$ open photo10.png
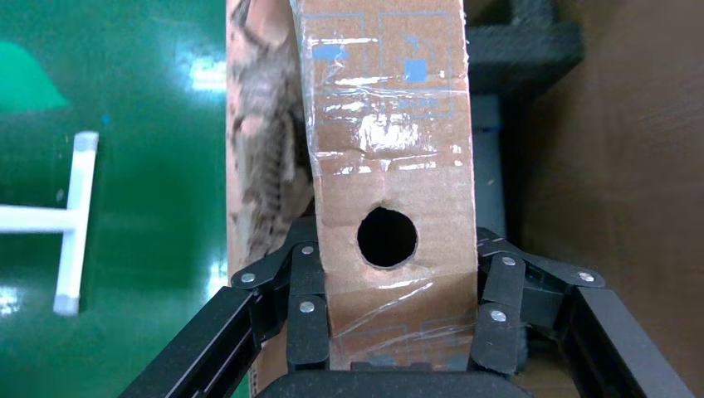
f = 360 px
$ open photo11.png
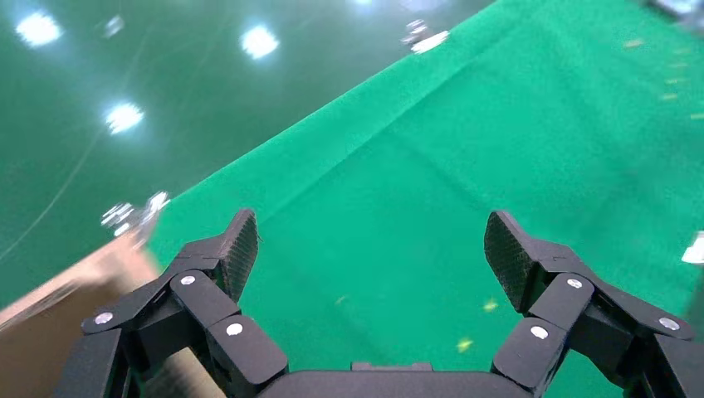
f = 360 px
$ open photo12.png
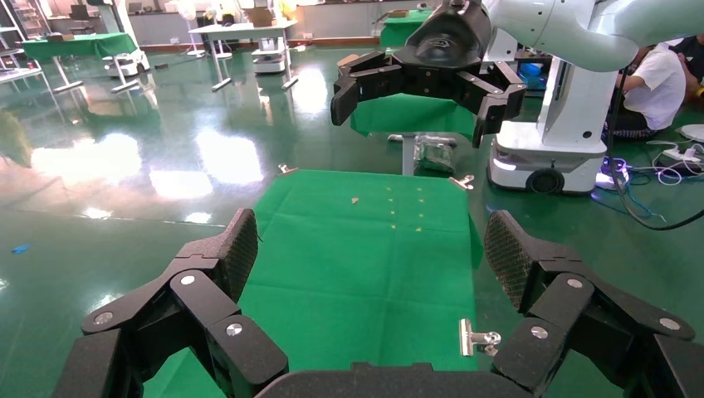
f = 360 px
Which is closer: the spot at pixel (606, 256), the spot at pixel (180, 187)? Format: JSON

{"result": "spot at pixel (606, 256)"}

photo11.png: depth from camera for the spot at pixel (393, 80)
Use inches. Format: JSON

{"result_in": 23.8}

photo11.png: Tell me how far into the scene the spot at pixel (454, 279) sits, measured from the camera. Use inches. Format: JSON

{"result_in": 18.6}

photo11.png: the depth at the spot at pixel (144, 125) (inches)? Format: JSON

{"result_in": 19.2}

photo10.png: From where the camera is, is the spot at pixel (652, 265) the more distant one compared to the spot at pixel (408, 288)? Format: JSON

{"result": true}

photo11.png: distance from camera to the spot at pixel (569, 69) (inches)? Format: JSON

{"result_in": 27.3}

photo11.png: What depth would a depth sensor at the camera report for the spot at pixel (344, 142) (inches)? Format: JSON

{"result_in": 21.0}

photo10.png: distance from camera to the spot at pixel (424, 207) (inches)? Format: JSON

{"result_in": 4.6}

